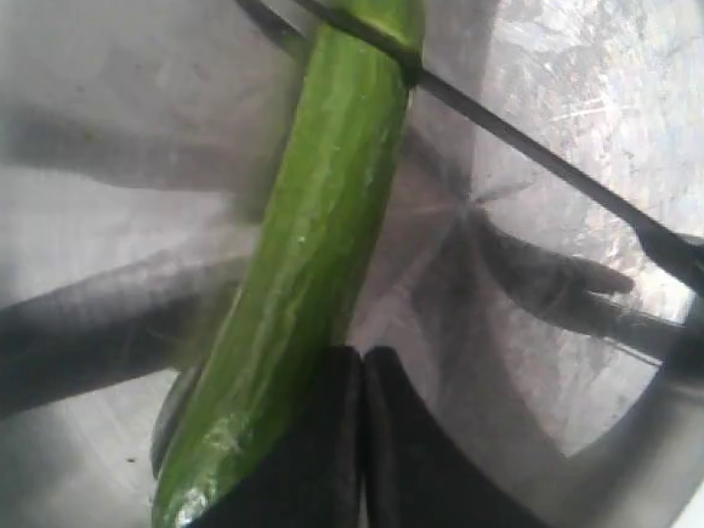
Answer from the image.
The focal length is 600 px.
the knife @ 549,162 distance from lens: 16 cm
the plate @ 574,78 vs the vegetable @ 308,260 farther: The plate
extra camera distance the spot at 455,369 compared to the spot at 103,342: 4 cm
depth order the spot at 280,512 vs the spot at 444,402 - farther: The spot at 444,402
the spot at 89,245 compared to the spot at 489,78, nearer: The spot at 89,245
